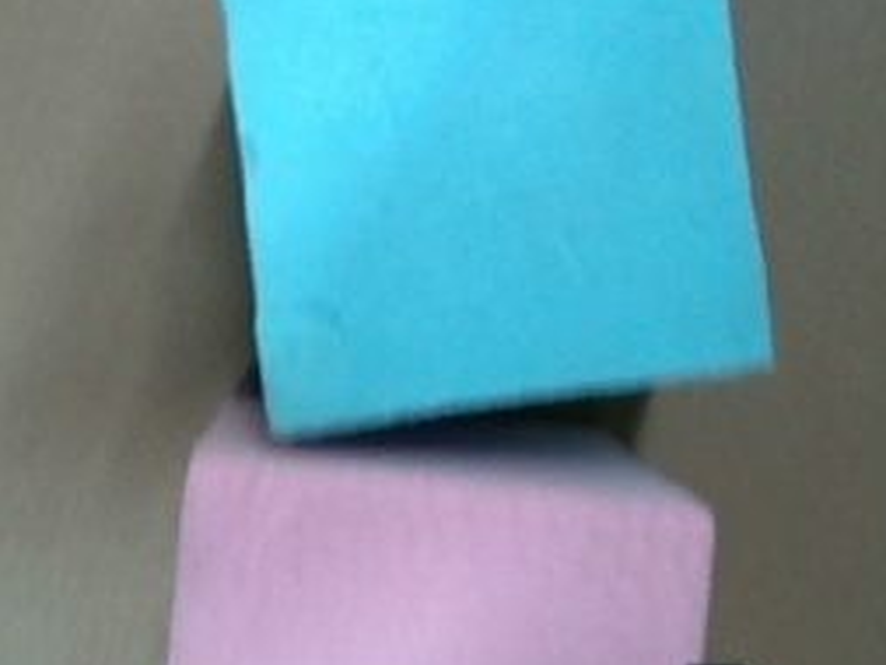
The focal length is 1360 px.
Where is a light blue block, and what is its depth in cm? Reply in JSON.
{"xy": [485, 75], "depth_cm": 15.7}
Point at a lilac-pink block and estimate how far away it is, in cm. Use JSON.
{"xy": [439, 628], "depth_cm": 15.1}
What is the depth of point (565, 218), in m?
0.157
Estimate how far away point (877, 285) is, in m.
0.216
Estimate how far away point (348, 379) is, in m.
0.156
